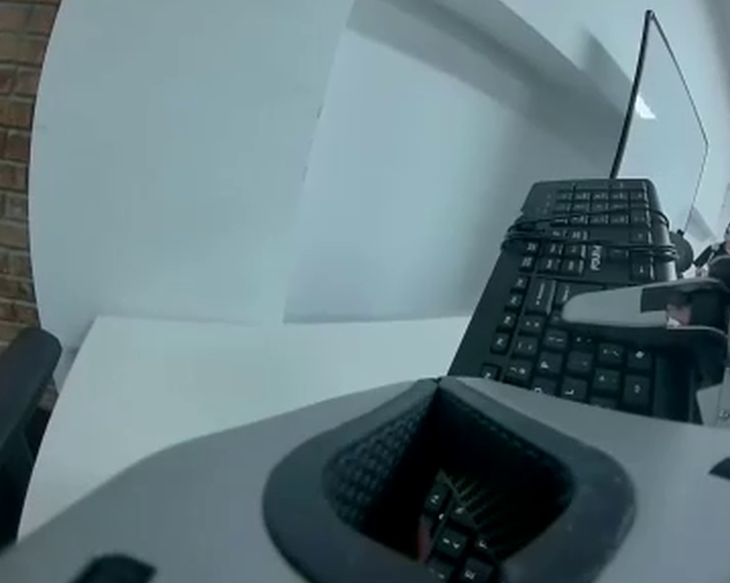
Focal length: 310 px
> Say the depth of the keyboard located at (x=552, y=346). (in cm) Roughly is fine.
19 cm
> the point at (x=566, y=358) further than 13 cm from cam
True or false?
True
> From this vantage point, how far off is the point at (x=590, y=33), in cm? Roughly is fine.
52 cm
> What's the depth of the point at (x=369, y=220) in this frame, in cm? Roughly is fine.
74 cm
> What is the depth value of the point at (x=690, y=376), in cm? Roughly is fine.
12 cm
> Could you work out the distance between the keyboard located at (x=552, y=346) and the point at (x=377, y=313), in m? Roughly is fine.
0.71 m
